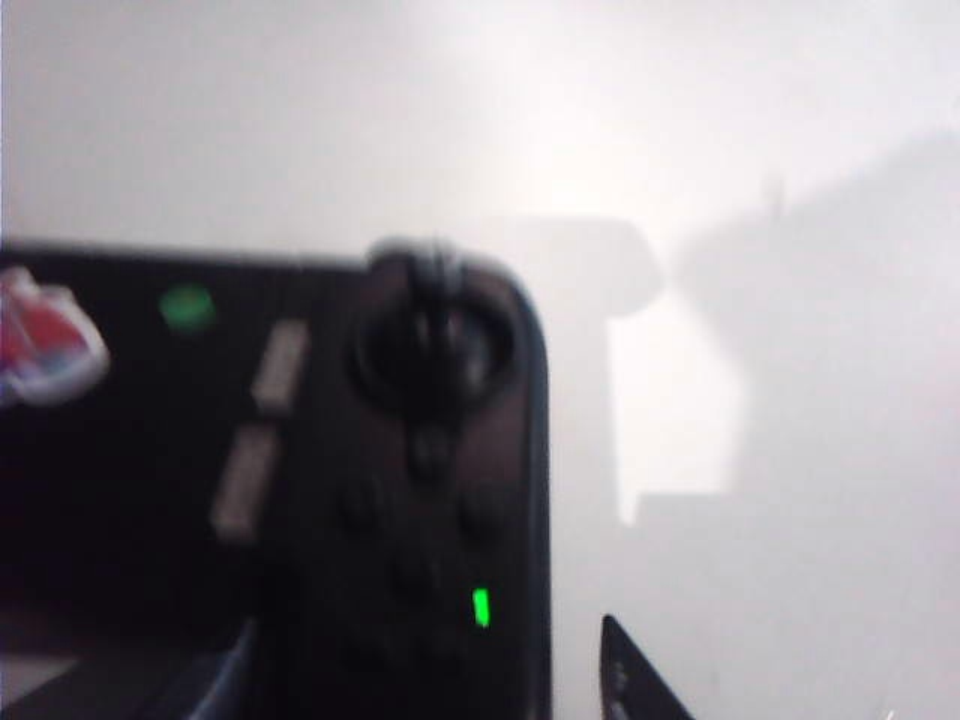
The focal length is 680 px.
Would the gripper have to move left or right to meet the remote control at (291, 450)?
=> left
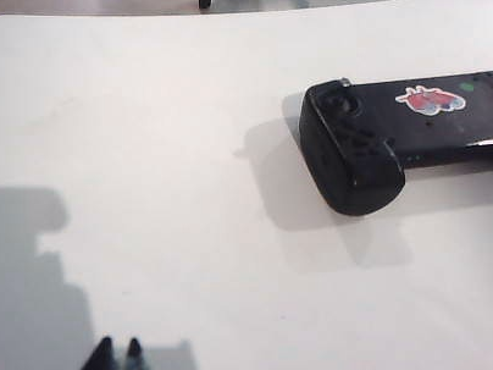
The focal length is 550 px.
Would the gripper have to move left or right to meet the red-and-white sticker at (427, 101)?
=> right
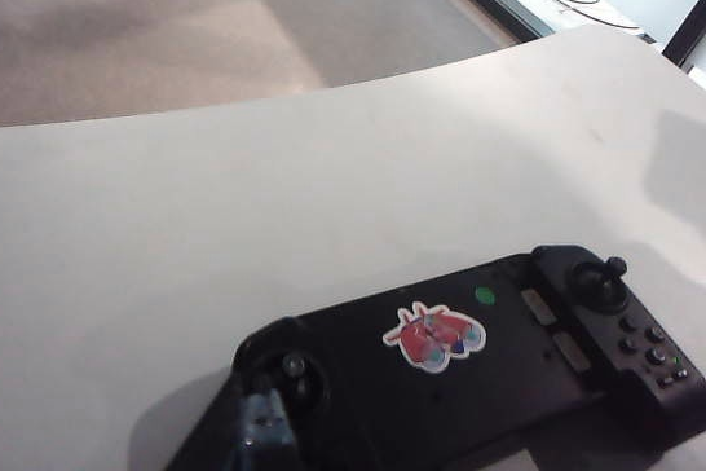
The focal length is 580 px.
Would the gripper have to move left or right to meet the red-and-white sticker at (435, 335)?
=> right
